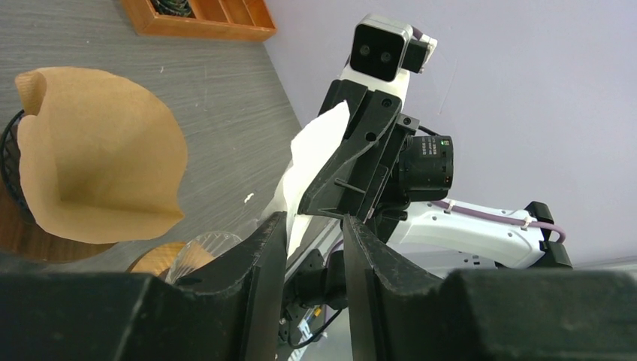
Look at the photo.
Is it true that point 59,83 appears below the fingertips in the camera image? No.
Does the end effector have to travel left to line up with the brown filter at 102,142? Yes.
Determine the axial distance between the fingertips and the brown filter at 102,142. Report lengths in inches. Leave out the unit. 3.2
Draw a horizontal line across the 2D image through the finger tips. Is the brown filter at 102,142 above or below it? Above.
